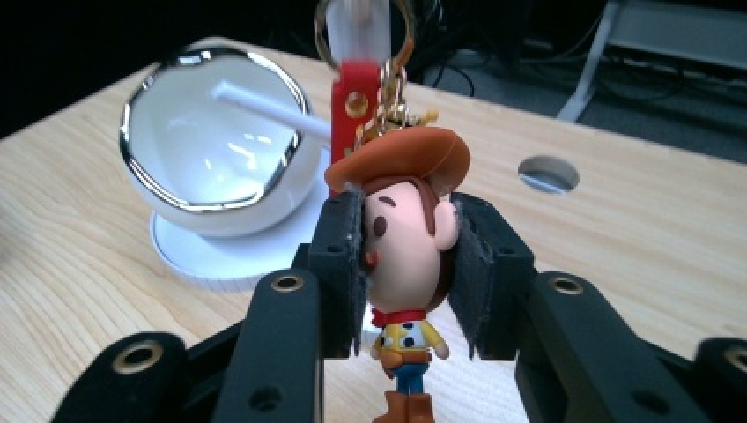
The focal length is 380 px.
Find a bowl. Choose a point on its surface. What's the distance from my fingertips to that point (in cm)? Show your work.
Where the fingertips would meet: at (403, 233), depth ≈ 11.2 cm
Bowl: at (221, 164), depth ≈ 31.3 cm
Forward = object depth - fingertip depth = 31.3 - 11.2 = 20.1 cm
Right of the fingertips ≈ -13.3 cm
Down from the fingertips ≈ -4.4 cm
Straight-line distance = sqrt(forward^2 + right^2 + down^2) = sqrt(20.1^2 + (-13.3)^2 + (-4.4)^2) = 24.5 cm
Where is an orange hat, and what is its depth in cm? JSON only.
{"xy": [421, 152], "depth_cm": 9.8}
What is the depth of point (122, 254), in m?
0.306
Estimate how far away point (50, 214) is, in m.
0.347
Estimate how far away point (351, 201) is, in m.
0.097
